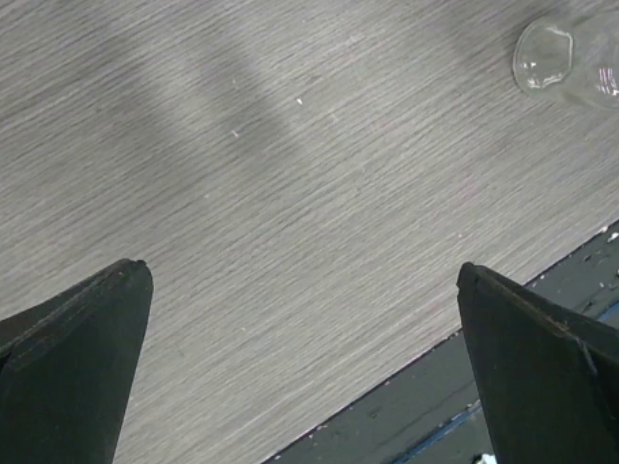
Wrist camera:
Not the pixel distance, the real one: how far is point x=327, y=286 from point x=491, y=393?
(A) 17.0 cm
(B) 43.4 cm
(C) 69.4 cm
(D) 27.1 cm
A
Estimate depth: point x=491, y=393.
(A) 12.5 cm
(B) 41.5 cm
(C) 6.9 cm
(D) 22.8 cm
A
Which one's nearer, point x=83, y=60 or point x=123, y=398?
(A) point x=123, y=398
(B) point x=83, y=60
A
Depth estimate for point x=138, y=163, please.
(A) 24.0 cm
(B) 39.7 cm
A
Of the two, point x=327, y=286 and point x=143, y=157, which is closest to the camera?
(A) point x=327, y=286
(B) point x=143, y=157
B
Estimate how far from the lens point x=132, y=76 is.
(A) 22.8 cm
(B) 50.0 cm
A
what is distance between point x=83, y=60 and point x=143, y=157
(A) 0.6 cm
(B) 4.7 cm
(C) 1.2 cm
(D) 2.4 cm
B
How far are point x=132, y=76 and point x=138, y=163 from each other?
(A) 3.8 cm
(B) 1.8 cm
A
